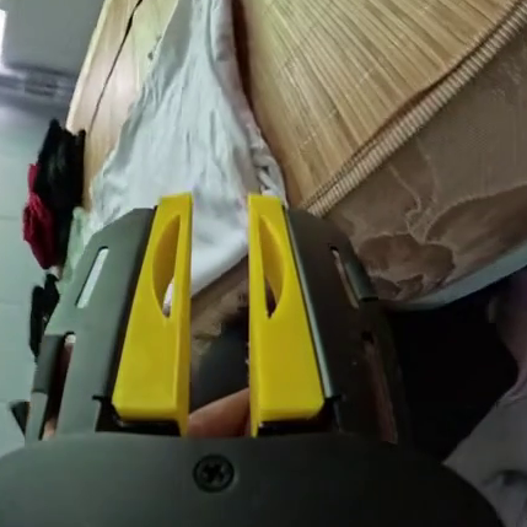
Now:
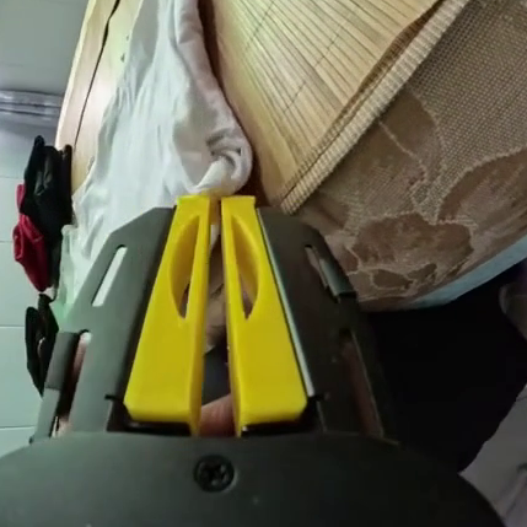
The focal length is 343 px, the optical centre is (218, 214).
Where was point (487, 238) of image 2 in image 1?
[467, 258]
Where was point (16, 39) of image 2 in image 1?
[33, 18]
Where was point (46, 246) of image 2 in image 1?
[54, 226]
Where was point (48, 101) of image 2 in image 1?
[61, 81]
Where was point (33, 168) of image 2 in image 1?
[47, 151]
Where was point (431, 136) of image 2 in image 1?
[426, 176]
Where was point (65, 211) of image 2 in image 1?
[78, 195]
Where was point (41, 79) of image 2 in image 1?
[55, 59]
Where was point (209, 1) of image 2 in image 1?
[243, 22]
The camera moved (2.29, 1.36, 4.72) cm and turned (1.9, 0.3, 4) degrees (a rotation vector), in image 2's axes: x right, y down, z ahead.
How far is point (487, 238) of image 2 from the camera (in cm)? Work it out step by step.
In image 1: (467, 258)
Lens distortion: too large to triangulate
Estimated depth ≈ 20.9 cm
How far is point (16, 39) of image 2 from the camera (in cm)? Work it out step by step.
In image 1: (33, 18)
Lens distortion: too large to triangulate
Estimated depth ≈ 261.8 cm
